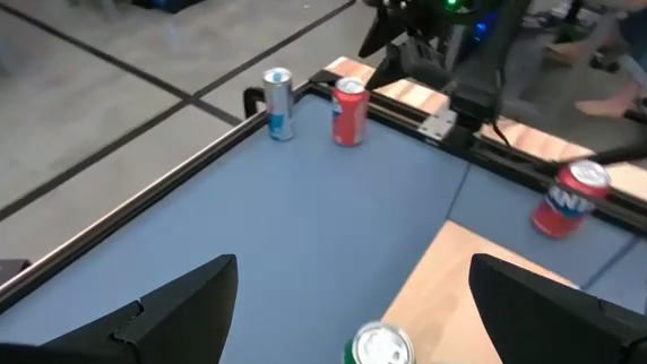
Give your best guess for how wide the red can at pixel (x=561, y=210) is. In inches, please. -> 2.6
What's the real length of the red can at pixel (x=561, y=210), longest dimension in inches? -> 5.0
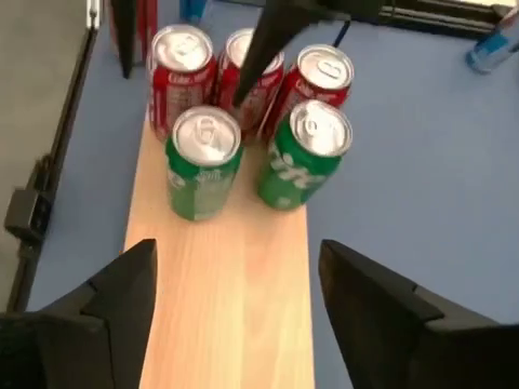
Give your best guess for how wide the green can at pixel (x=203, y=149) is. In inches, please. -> 2.3
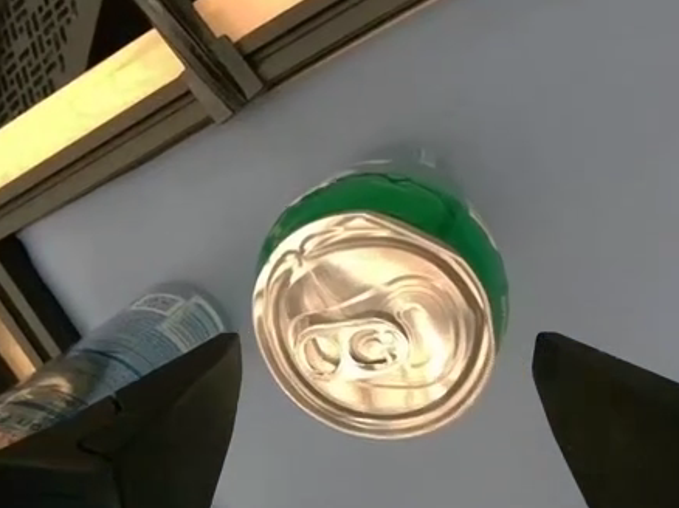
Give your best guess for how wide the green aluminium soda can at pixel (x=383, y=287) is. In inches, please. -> 2.3
